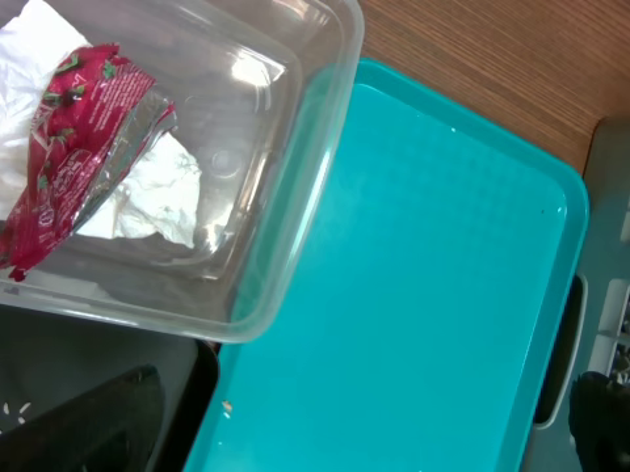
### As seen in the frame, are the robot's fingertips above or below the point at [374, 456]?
Above.

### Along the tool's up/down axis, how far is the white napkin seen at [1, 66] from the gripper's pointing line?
2.2 inches up.

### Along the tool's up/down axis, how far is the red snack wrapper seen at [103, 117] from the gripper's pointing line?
1.3 inches up.

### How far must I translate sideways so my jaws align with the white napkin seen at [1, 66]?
7.4 inches left.

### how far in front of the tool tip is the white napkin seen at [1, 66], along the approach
6.4 inches.

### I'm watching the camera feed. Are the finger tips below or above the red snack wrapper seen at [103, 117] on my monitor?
Below.

